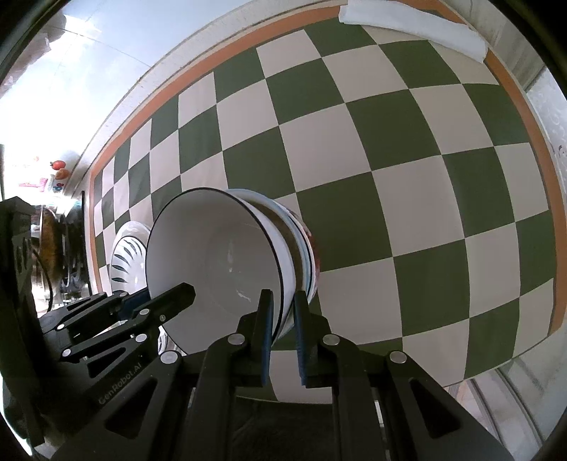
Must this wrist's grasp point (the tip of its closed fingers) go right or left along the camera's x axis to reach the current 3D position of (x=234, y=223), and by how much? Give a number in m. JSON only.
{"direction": "left", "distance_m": 0.036}

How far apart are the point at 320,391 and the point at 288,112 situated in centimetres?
30.8

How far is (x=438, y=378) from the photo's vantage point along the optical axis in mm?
151

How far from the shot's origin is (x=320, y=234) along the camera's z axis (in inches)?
7.87

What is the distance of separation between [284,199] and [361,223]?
7.7 centimetres

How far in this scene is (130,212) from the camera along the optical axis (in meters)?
0.318

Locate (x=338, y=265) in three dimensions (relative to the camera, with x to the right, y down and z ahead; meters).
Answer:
(0.051, 0.023, 0.194)

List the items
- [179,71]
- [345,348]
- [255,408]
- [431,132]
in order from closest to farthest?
[345,348] → [431,132] → [255,408] → [179,71]

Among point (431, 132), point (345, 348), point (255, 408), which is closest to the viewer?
point (345, 348)

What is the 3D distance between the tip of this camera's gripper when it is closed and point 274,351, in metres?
0.125

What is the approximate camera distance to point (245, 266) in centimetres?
16.4

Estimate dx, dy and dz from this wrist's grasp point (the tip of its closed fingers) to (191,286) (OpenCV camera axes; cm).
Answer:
(-7.2, 0.0, 3.0)

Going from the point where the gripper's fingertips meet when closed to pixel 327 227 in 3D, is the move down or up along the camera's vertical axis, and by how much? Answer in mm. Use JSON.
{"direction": "up", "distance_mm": 48}

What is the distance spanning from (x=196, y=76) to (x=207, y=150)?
0.162 meters

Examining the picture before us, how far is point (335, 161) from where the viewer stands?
19.3 cm

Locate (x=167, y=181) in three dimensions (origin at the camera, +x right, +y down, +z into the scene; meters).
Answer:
(-0.166, -0.085, 0.277)

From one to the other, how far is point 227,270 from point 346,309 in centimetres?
11.3

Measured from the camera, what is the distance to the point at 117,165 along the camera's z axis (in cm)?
34.6

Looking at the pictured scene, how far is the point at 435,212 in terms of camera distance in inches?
6.26

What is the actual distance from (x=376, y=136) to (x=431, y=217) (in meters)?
0.090

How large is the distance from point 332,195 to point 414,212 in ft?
0.256

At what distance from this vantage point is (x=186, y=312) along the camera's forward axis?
156 millimetres

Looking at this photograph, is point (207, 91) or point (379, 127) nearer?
point (379, 127)

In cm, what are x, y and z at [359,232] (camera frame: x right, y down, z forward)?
(6.8, -0.7, 18.6)

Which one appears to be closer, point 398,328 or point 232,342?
point 232,342

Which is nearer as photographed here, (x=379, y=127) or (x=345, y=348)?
(x=345, y=348)

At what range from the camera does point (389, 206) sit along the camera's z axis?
175 millimetres
